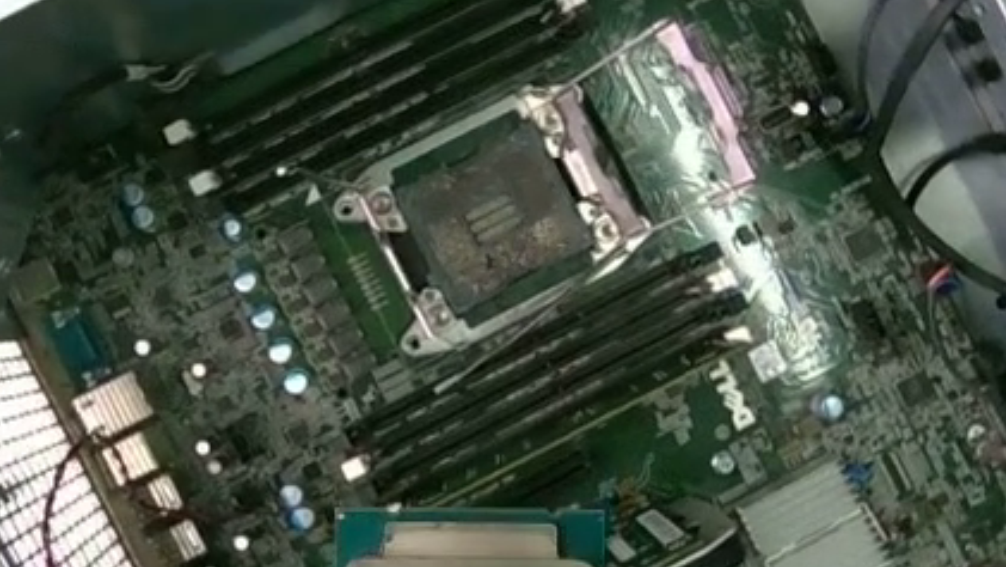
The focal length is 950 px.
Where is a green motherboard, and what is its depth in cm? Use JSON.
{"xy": [538, 238], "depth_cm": 35.2}
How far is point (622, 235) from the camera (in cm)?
34.8
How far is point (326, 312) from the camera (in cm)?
34.7
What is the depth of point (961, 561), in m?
0.357
